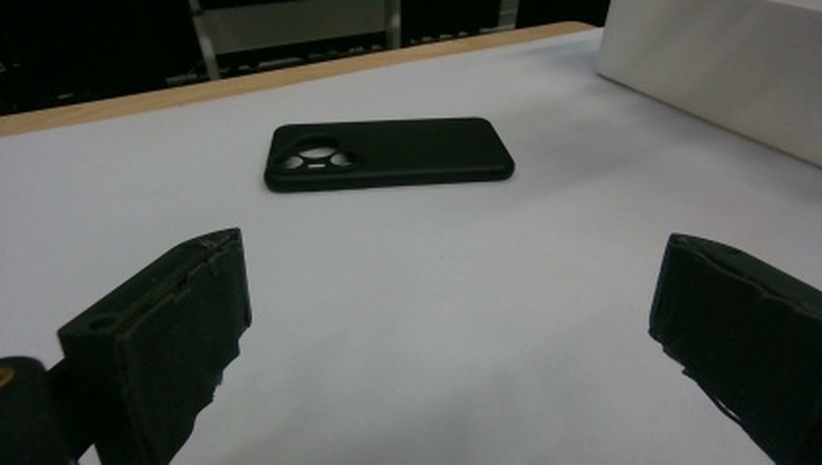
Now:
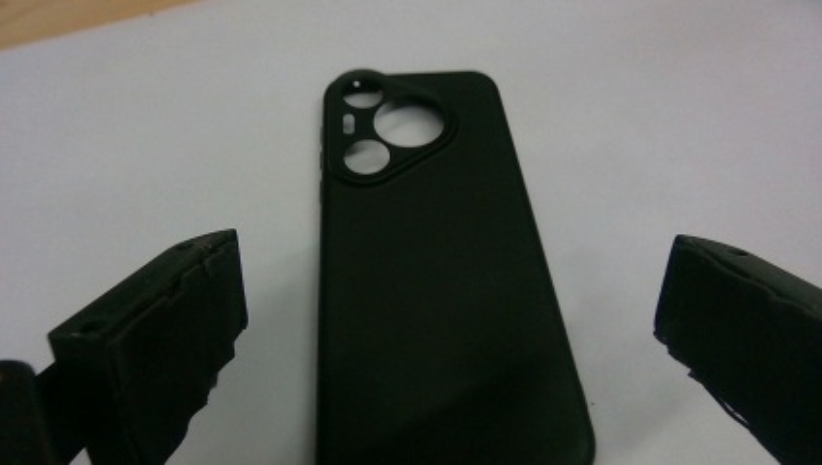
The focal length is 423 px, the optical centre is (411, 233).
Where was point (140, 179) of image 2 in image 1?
[169, 177]
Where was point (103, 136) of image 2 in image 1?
[148, 159]
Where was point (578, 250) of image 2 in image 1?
[433, 202]
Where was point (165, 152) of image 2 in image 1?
[186, 165]
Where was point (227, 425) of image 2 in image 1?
hidden
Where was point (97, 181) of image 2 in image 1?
[142, 178]
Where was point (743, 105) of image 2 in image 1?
[545, 141]
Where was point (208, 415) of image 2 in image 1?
hidden
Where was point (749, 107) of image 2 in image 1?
[548, 141]
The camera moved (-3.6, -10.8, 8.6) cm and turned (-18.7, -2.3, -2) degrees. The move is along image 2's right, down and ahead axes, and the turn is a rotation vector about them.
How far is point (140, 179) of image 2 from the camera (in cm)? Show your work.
In image 1: (169, 177)
Lens distortion: small
Without the rotation = (169, 177) rotated by (18.7, 2.3, 2) degrees = (172, 18)
Disparity in y = 18 - 179 = -161 px
Pixels from centre = 18 - 233 = -215 px
Depth = (focal length * move down - pixels from centre * move ahead) / disparity = (423 * (-10.8) - (-215) * 8.6) / (-161) = (-4568.4 - (-1849)) / (-161) = -2719.4 / (-161) = 16.9 cm
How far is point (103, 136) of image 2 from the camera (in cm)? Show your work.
In image 1: (148, 159)
Lens distortion: small
Without the rotation = (148, 159) rotated by (18.7, 2.3, 2) degrees = (146, -4)
Disparity in y = -4 - 136 = -140 px
Pixels from centre = -4 - 233 = -237 px
Depth = (focal length * move down - pixels from centre * move ahead) / disparity = (423 * (-10.8) - (-237) * 8.6) / (-140) = (-4568.4 - (-2038.2)) / (-140) = -2530.2 / (-140) = 18.1 cm
